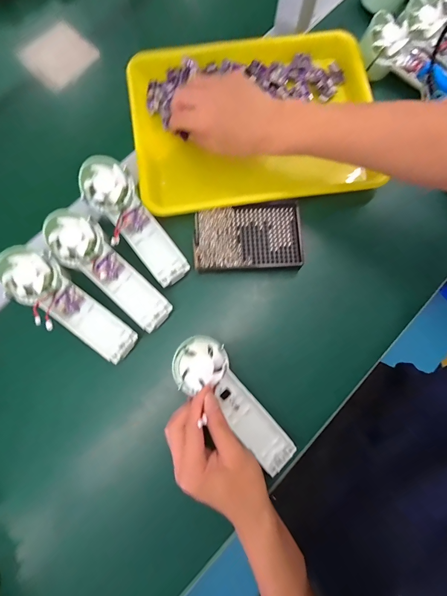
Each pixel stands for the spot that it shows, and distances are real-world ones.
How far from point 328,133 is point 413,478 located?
37.4 cm

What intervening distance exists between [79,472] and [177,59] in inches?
25.17

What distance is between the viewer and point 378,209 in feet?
1.353

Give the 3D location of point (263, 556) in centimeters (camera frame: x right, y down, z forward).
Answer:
(3.9, 25.1, 28.6)

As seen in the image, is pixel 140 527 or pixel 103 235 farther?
pixel 140 527

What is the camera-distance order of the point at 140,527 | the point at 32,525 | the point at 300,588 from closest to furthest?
the point at 300,588 → the point at 32,525 → the point at 140,527

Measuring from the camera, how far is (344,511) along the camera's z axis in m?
0.362

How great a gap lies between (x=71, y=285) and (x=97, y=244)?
0.196ft

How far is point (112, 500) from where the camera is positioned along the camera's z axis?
0.480 meters

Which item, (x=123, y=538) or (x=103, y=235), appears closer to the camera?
(x=103, y=235)

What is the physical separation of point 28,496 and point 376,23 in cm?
79.8

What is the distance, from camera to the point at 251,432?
1.121 feet

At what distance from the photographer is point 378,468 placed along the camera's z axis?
1.185 ft

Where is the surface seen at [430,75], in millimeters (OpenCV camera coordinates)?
(287, -309, 409)

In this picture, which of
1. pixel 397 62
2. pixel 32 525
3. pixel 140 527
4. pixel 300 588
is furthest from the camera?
pixel 140 527

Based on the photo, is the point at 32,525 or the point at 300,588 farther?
the point at 32,525

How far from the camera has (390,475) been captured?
13.36 inches

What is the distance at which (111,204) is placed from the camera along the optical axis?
37.3 cm

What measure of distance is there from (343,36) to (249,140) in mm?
241

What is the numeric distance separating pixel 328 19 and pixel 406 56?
0.162m

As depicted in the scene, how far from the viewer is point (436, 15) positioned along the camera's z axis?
405 millimetres

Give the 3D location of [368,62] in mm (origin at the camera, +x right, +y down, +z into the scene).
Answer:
(206, -336, 418)

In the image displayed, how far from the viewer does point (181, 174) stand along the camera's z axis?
414mm
